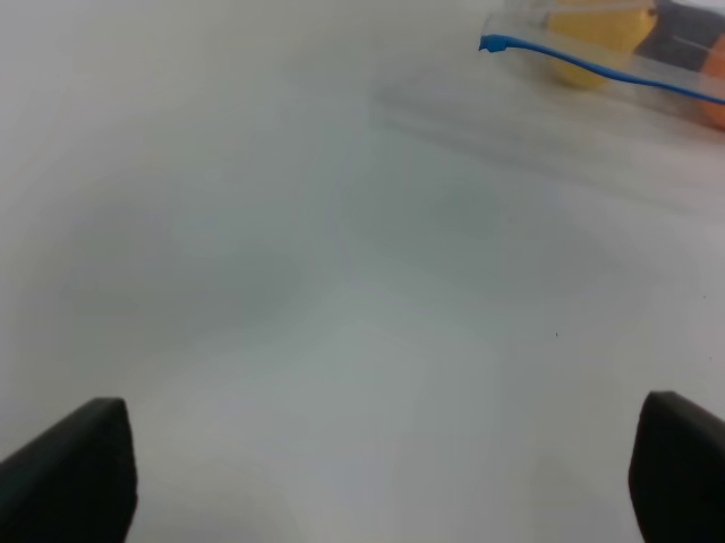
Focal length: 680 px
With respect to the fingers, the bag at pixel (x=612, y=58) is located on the right.
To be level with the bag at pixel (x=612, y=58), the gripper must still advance 0.387 m.
